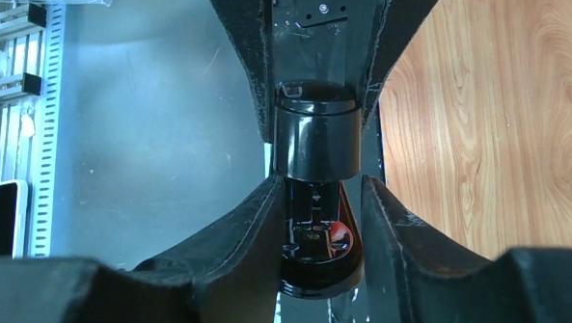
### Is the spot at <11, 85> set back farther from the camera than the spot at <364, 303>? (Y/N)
Y.

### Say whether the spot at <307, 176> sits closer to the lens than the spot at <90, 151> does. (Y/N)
Y.

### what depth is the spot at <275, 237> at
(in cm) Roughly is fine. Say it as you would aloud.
Ten centimetres.

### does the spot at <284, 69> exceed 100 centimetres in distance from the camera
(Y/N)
N.

